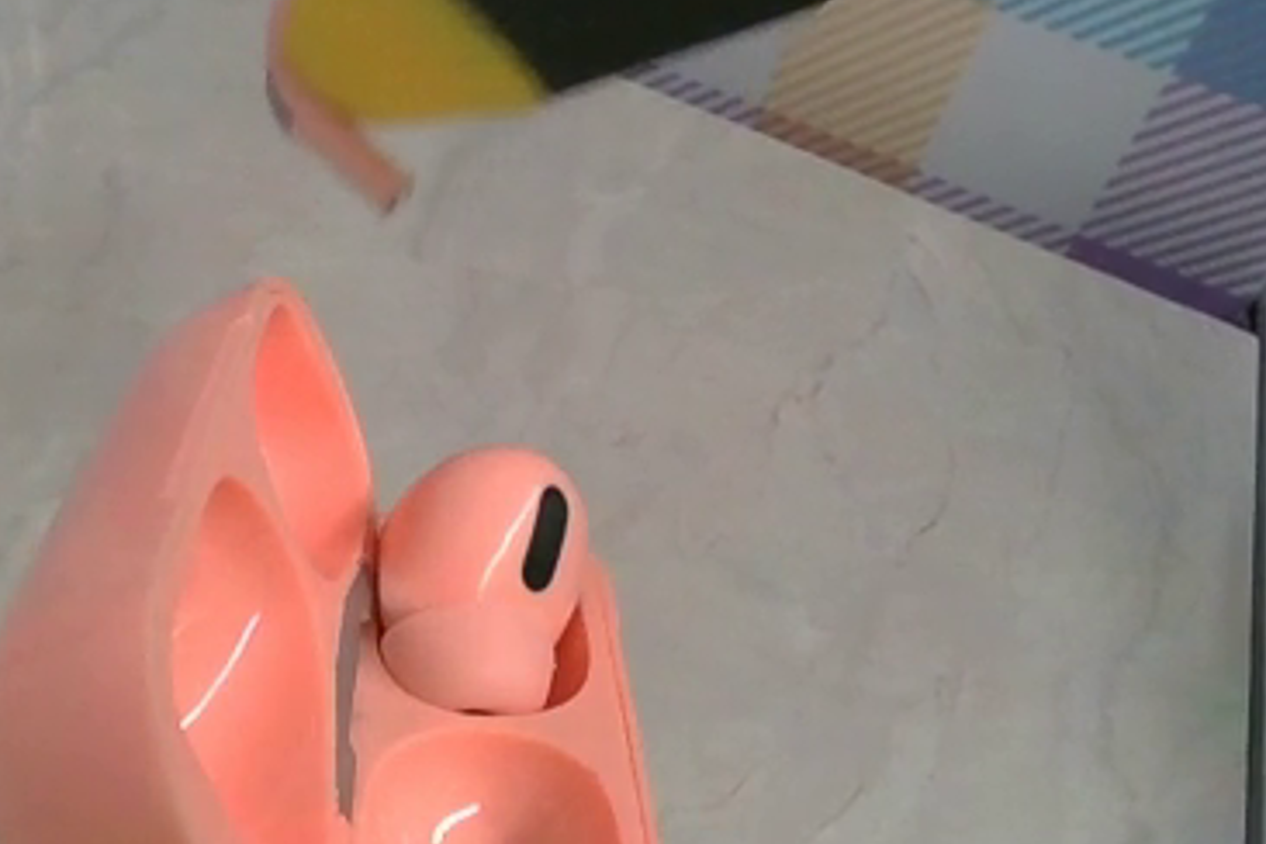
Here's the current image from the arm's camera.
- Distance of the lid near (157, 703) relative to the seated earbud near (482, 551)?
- Close to 3.7 cm.
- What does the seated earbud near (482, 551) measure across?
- Around 1.4 cm, I'd say.
